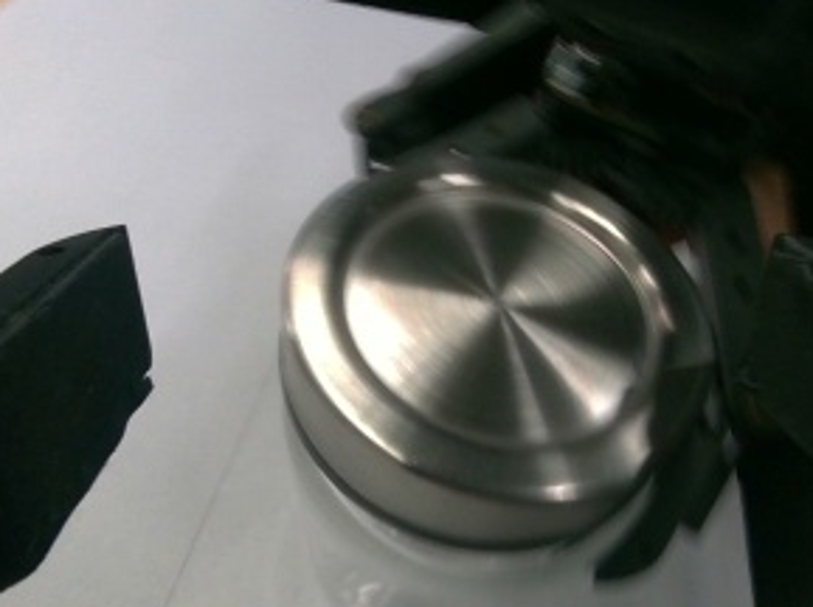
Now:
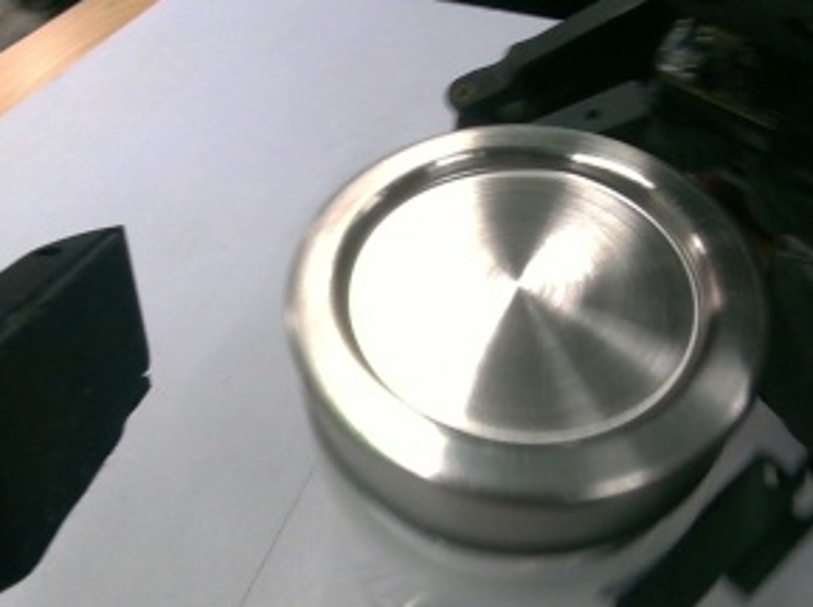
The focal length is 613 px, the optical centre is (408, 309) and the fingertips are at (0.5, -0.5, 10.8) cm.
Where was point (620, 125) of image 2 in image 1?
[521, 138]
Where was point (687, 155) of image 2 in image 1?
[578, 160]
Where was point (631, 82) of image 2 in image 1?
[520, 97]
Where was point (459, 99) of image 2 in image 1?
[366, 125]
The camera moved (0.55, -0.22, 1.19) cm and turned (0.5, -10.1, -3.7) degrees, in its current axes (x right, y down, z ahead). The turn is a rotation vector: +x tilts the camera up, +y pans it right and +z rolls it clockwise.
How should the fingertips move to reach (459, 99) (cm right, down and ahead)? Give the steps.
In image 1: (366, 125)
Lens distortion: too large to triangulate
Depth by eye ≈ 14.8 cm
Right of the camera = (x - centre x) * depth / focal length = (459 - 408) * 14.8 / 613 = 1.2 cm
Down from the camera = (y - centre y) * depth / focal length = (99 - 309) * 14.8 / 613 = -5.1 cm
From the fingertips = (right, down, depth) - fingertips = (1.2, -5.1, 14.8) - (0.5, -0.5, 10.8) = (0.7, -4.6, 4.0) cm
If I closed now, would that point be between the fingertips? no
